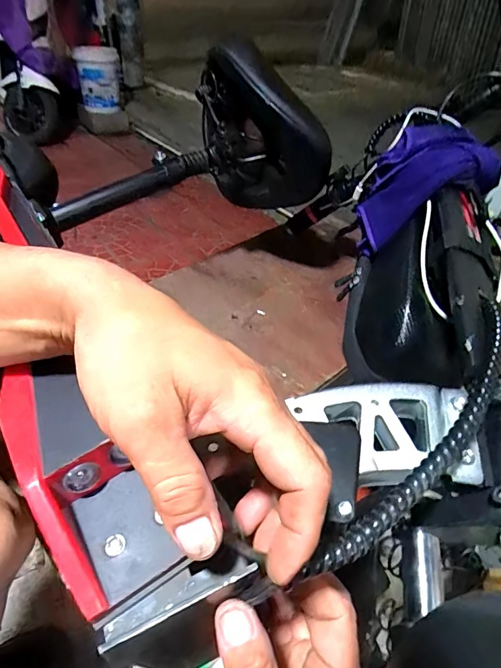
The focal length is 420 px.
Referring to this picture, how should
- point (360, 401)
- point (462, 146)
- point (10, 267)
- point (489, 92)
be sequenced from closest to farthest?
point (10, 267)
point (360, 401)
point (462, 146)
point (489, 92)

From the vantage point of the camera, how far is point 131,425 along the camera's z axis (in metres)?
0.161

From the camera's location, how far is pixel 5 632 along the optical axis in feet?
2.009

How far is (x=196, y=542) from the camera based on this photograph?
169mm

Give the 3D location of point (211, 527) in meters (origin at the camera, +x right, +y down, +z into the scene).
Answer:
(-0.017, 0.083, 0.172)

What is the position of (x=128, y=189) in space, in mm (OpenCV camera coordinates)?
(-176, -205, 602)

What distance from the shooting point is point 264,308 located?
697mm

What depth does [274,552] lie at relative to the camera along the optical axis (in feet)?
0.582

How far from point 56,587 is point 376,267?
28.48 inches

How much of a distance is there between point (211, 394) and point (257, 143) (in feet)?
2.041

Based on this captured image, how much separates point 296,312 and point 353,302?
0.204 meters

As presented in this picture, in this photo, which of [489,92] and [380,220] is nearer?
[380,220]

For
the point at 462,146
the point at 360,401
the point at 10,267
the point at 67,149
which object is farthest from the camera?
the point at 67,149

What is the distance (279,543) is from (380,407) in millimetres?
182

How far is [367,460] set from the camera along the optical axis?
0.979ft

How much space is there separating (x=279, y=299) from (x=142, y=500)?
0.541 metres

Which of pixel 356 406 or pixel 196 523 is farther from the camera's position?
pixel 356 406

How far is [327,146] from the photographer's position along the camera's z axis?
62.7 cm

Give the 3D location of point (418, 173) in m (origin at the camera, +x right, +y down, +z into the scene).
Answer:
(0.188, -0.180, 0.499)

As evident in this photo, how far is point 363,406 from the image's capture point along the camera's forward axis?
33.3cm

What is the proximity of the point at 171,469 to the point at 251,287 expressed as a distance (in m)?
0.593

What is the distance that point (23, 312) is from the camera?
0.209m

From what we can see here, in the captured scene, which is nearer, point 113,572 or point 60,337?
point 113,572
